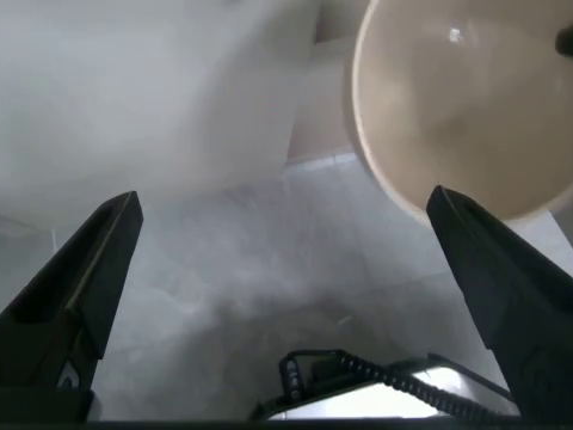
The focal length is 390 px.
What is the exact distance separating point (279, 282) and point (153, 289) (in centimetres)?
22.8

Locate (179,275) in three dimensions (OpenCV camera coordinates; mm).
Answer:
(-195, 109, 690)

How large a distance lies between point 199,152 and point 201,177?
105mm

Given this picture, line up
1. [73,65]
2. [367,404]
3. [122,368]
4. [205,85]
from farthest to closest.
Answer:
[122,368] > [367,404] > [205,85] > [73,65]

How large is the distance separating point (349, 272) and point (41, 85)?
0.578m

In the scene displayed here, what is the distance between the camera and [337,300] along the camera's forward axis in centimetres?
70.6

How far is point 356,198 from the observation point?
743mm

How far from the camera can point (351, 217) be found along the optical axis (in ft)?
2.416

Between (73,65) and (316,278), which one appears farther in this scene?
(316,278)

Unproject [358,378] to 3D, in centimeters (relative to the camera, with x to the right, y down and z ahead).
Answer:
(8.6, 19.5, 46.8)

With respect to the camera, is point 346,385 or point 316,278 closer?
point 346,385

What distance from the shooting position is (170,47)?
0.821ft

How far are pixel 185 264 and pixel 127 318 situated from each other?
13.9 cm

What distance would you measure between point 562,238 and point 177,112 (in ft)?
2.470

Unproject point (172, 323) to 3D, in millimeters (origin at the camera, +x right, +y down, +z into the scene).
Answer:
(-203, 192, 674)

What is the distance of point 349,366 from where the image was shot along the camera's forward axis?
1.561 ft

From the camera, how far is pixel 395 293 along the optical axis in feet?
2.351

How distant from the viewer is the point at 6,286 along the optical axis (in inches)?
20.86

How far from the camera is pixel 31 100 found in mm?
263

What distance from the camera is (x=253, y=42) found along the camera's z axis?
0.908 feet

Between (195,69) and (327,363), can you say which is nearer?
(195,69)

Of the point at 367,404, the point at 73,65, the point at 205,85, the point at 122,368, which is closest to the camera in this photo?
the point at 73,65

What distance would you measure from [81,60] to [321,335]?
1.915 ft
